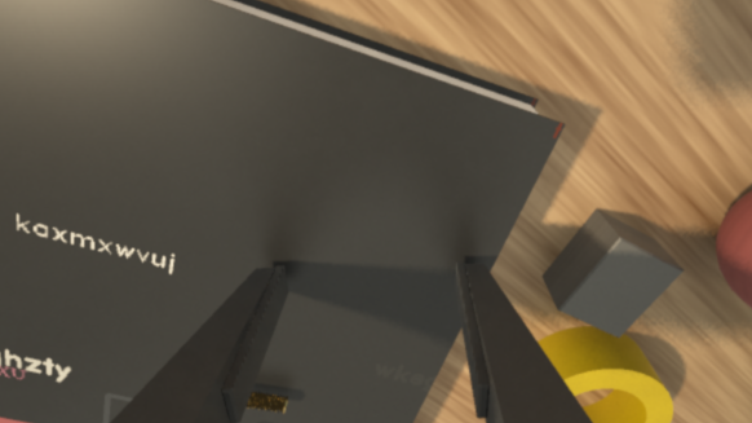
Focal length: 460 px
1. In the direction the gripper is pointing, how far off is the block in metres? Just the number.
0.01
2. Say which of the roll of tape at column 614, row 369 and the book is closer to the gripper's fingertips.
book
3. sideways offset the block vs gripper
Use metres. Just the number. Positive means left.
-0.06
